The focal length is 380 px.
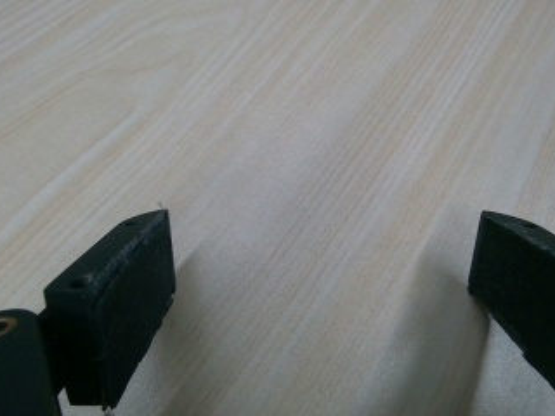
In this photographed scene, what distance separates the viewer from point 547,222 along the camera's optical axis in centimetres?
11.0

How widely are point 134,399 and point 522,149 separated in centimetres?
13.7

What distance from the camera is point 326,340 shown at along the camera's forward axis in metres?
0.10

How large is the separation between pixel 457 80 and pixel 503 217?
2.98 inches

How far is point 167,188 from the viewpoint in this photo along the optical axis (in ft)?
0.39

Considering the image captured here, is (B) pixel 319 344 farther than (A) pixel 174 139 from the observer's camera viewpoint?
No

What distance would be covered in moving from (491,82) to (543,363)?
107 millimetres

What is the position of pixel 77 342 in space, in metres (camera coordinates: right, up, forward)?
(-0.033, -0.022, 0.062)

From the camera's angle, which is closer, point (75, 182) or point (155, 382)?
point (155, 382)

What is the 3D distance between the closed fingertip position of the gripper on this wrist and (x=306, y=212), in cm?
0.7

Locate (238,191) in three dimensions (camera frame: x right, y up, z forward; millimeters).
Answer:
(-12, 5, 117)

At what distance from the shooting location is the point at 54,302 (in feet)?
0.20

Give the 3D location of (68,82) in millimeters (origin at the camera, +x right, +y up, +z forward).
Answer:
(-78, 47, 141)

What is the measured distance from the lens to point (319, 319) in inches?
3.87

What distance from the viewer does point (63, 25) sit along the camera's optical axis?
157 millimetres

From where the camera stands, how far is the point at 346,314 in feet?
0.32

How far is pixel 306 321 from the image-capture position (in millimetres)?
98

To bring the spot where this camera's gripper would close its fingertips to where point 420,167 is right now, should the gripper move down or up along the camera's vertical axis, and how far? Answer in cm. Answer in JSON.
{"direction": "up", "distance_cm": 2.0}

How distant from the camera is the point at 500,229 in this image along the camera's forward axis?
3.10 inches

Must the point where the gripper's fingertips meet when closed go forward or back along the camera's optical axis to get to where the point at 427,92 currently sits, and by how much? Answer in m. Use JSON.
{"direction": "forward", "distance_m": 0.023}

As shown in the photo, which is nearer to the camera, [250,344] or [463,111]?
[250,344]

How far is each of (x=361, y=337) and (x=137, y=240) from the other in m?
0.06

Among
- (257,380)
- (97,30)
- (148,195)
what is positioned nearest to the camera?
(257,380)

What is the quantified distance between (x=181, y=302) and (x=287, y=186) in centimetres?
4.6

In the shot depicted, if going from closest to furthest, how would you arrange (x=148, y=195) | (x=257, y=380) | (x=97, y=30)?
(x=257, y=380), (x=148, y=195), (x=97, y=30)

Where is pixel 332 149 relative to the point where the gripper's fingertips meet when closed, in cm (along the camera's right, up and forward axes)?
(0.4, 2.6, 1.2)

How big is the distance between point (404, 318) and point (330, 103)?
0.08m
